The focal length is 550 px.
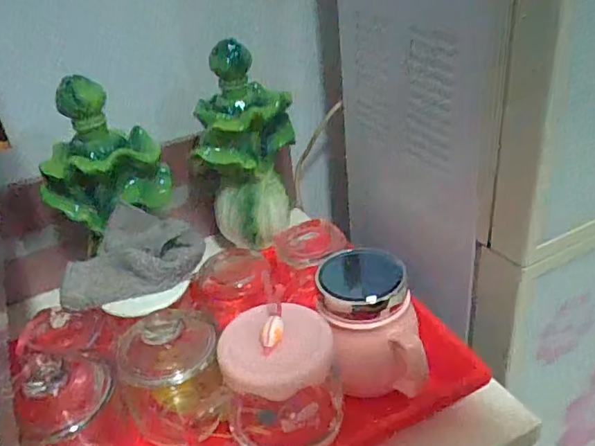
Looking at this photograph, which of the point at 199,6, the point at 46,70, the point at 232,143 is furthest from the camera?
the point at 232,143

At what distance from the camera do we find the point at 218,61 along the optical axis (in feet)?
1.874

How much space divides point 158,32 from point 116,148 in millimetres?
132

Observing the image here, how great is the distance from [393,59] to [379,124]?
72 mm

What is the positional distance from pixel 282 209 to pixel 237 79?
0.535 ft

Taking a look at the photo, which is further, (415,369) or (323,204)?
(323,204)

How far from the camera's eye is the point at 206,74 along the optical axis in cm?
61.0

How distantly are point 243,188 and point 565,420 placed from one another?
537 mm

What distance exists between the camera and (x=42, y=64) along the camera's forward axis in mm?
507

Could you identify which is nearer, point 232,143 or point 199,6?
point 199,6

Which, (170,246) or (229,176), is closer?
(170,246)

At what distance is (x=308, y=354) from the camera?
39.4cm

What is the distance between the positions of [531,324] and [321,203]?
0.372m

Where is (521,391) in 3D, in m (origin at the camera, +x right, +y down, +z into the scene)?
(0.269, 0.202, 0.657)

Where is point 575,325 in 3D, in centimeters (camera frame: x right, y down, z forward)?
(32.8, 12.1, 64.6)

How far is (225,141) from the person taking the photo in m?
0.584

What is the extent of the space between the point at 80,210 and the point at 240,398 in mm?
262

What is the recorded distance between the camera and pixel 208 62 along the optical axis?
587 millimetres

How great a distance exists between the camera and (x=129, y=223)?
0.530 meters

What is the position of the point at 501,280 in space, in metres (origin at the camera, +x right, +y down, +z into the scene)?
(0.208, 0.059, 0.559)

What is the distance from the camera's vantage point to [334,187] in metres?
0.839

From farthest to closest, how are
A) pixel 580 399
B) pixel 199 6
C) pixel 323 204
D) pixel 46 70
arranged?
pixel 323 204 → pixel 580 399 → pixel 46 70 → pixel 199 6

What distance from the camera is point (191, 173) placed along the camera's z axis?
61.4 cm
